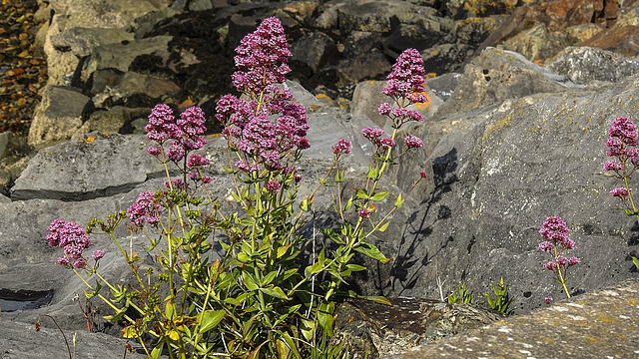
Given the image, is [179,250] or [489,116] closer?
[179,250]

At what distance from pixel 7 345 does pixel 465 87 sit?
8433 millimetres

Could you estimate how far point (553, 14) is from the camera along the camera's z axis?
2181 centimetres

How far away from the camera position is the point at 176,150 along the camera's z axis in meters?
4.59

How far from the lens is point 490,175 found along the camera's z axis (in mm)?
6180

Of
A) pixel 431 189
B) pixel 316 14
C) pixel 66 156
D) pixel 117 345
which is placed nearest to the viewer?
pixel 117 345

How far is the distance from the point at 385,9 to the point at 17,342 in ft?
91.4

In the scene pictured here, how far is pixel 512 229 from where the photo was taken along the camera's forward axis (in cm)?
569

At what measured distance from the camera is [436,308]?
175 inches

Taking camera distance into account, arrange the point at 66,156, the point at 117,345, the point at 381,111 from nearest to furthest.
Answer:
the point at 117,345
the point at 381,111
the point at 66,156

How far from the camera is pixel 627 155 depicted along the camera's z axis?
455 centimetres

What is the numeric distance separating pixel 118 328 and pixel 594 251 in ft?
14.0

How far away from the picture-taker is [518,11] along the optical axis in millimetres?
21797

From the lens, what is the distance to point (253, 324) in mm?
4395

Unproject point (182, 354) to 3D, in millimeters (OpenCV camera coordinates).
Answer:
(-879, 1122, 3645)

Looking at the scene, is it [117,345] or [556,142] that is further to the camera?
[556,142]

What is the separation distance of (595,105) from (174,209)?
17.4 ft

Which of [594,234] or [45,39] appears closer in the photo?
[594,234]

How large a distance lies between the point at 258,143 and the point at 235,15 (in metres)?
24.4

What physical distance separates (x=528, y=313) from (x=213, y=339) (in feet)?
8.51

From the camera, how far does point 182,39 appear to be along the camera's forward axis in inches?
1066

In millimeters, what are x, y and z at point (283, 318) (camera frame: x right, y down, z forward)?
(-278, 1063, 4344)

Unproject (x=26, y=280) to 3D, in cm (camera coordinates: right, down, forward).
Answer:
(-332, 115, 645)
